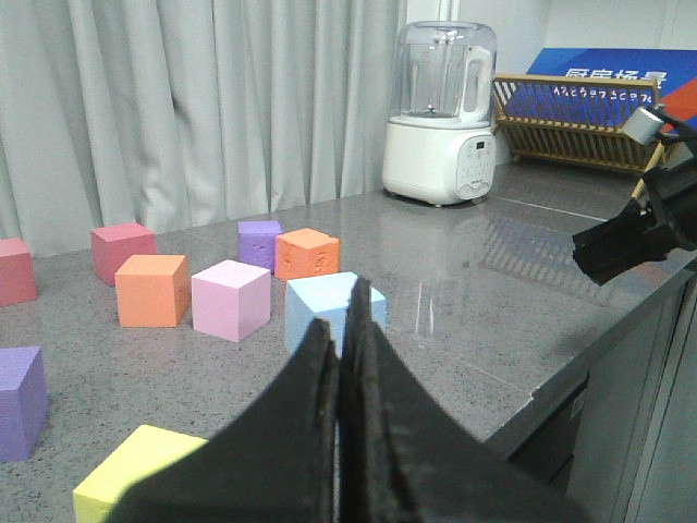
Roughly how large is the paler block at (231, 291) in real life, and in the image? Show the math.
Actual span ≈ 9.0 cm
Opposite edges: (231, 260), (231, 340)
Span in the image = 340 − 260 = 80 px
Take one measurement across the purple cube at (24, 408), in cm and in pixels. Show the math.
Actual span ≈ 8.2 cm
Opposite edges: (24, 347), (24, 459)
Span in the image = 459 − 347 = 112 px
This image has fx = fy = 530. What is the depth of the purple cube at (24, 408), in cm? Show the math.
Distance from the camera = focal length × actual span / span in the image = 530 × 8.2 / 112 = 38.8 cm
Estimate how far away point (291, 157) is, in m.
1.034
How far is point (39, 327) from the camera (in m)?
0.571
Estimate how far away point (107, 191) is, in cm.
79.6
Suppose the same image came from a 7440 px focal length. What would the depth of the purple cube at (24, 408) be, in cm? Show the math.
Distance from the camera = focal length × actual span / span in the image = 7440 × 8.2 / 112 = 544.7 cm
